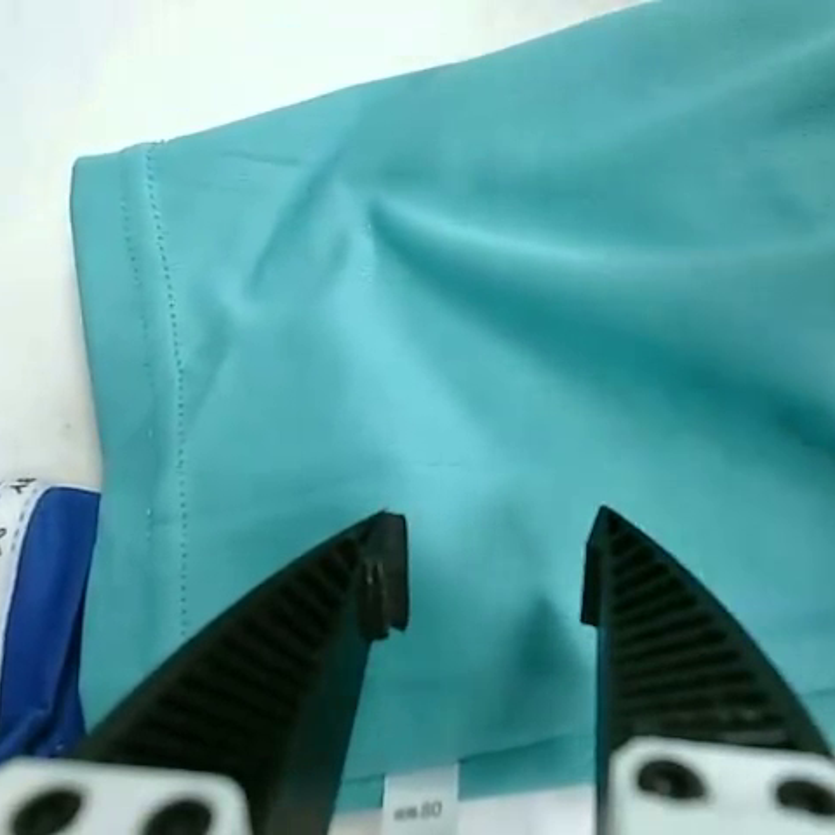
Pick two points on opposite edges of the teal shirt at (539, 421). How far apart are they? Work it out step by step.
Real span ≈ 16.1 cm
Edges: (531, 41), (548, 789)
Span in the image = sqrt((548 - 531)^2 + (789 - 41)^2) = 748 px
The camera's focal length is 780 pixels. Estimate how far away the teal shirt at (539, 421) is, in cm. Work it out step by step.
Depth = focal length * real span / span in the image = 780 * 16.1 / 748 = 16.8 cm
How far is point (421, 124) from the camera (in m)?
0.185
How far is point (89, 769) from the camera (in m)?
0.073
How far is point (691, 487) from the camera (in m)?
0.154
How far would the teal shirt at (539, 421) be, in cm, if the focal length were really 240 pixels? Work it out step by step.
Depth = focal length * real span / span in the image = 240 * 16.1 / 748 = 5.2 cm
